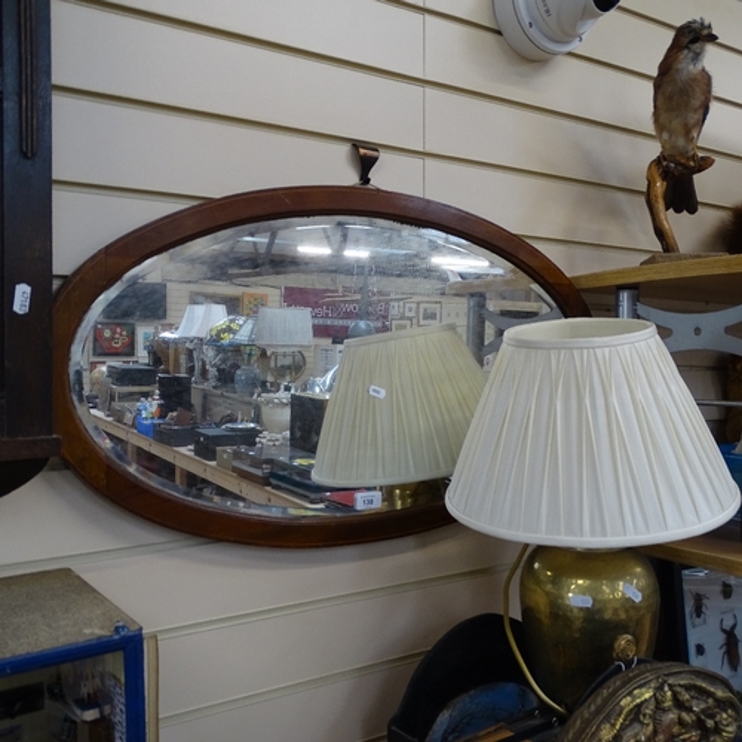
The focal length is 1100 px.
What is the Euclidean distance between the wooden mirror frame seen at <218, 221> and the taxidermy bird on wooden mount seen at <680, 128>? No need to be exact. Approximately 77 centimetres
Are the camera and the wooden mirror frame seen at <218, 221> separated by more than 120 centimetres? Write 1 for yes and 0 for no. 1
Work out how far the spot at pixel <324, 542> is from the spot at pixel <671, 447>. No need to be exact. Approximately 52 centimetres
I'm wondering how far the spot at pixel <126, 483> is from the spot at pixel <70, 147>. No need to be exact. Approximately 43 centimetres
